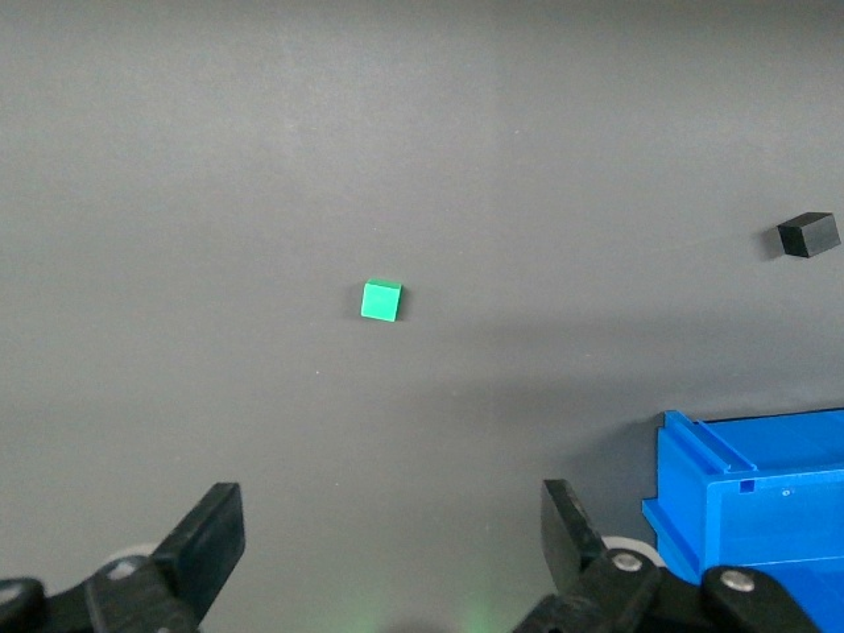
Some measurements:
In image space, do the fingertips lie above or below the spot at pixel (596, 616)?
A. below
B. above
B. above

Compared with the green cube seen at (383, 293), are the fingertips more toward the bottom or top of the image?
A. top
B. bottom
B. bottom

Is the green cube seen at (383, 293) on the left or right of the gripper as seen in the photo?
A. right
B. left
B. left

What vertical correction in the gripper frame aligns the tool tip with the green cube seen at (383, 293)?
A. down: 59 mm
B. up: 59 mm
B. up: 59 mm

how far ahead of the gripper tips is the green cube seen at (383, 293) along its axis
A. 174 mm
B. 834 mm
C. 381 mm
C. 381 mm

